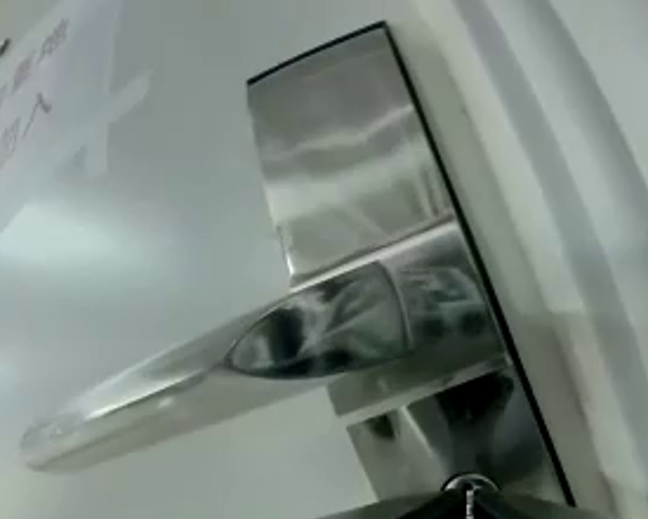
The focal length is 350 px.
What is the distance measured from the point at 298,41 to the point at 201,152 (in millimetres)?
69

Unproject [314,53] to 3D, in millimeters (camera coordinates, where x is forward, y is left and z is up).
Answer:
(166, 9, 96)

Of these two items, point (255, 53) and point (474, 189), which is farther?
point (255, 53)

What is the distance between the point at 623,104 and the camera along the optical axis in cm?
7.9

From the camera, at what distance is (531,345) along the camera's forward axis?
0.11 m

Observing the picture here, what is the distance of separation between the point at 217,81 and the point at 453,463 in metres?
0.21

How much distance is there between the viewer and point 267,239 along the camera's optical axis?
0.16 metres

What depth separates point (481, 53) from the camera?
4.25 inches

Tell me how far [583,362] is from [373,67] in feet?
0.47

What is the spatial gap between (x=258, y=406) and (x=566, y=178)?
14.7cm

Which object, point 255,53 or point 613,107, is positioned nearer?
point 613,107

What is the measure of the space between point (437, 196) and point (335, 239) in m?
0.04

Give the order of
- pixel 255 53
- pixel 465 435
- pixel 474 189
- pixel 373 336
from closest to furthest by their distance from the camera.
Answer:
pixel 373 336 < pixel 465 435 < pixel 474 189 < pixel 255 53

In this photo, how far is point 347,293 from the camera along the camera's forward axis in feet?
0.25

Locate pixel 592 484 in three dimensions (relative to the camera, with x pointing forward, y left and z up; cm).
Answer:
(8.7, -9.2, -8.3)

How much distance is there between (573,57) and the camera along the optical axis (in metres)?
0.09

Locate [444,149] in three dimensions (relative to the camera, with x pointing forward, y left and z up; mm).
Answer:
(132, -44, 44)

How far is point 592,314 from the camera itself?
0.08 m

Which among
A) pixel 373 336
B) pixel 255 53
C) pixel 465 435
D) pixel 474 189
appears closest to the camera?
pixel 373 336

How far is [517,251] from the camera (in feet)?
0.38

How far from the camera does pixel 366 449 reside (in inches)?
4.88

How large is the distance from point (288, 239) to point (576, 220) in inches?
4.24

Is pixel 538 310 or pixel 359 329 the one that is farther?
pixel 538 310
